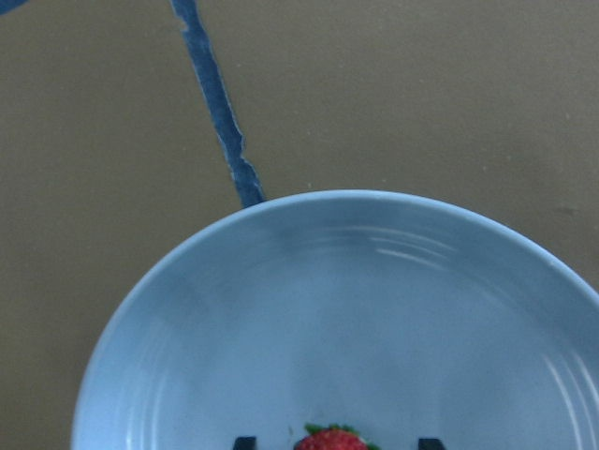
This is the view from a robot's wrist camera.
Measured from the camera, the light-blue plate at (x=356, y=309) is sixteen centimetres away.
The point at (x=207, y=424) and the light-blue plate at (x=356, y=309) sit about seven centimetres from each other.
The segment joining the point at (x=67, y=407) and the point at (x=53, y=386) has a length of one centimetre.
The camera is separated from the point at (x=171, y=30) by seventeen centimetres.
